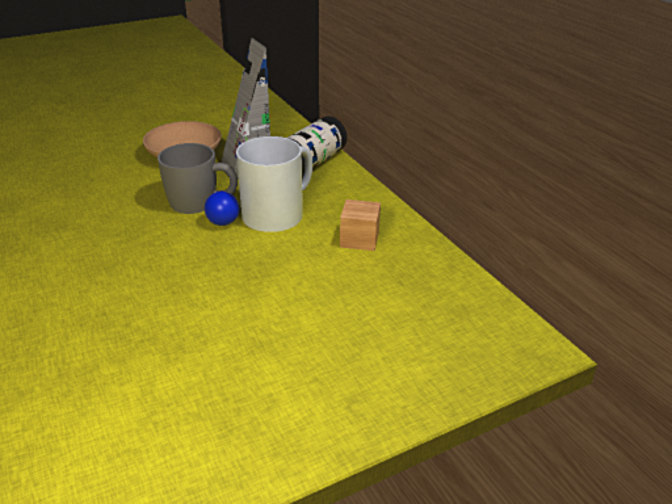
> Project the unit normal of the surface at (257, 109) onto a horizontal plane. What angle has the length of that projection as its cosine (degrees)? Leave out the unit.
1
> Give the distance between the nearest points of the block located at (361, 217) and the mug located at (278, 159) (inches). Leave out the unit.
2
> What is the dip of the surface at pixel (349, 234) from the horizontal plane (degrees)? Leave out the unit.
90
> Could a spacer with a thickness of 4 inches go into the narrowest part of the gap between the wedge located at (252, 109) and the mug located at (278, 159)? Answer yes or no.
No
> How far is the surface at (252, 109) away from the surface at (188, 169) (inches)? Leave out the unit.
5
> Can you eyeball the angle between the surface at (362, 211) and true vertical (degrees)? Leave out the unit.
90
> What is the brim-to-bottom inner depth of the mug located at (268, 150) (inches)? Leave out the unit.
4
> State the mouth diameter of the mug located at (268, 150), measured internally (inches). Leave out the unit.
3
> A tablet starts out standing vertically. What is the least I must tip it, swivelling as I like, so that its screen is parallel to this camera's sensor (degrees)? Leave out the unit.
35
